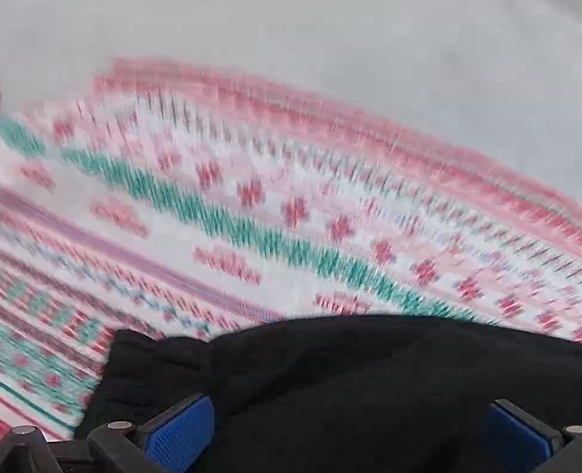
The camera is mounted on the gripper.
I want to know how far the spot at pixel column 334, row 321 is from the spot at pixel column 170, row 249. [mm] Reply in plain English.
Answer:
My estimate is 86 mm.
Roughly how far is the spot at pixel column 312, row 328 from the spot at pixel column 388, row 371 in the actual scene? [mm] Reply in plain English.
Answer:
I get 37 mm.
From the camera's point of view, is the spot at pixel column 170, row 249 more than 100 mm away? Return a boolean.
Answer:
True
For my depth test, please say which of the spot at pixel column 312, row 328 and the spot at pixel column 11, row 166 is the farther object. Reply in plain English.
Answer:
Farther: the spot at pixel column 11, row 166
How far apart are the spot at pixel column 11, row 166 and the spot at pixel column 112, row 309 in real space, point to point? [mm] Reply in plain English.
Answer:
Just about 122 mm.
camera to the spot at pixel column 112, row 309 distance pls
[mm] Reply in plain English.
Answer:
Looks like 191 mm.
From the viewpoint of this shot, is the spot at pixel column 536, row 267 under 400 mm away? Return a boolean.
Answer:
True
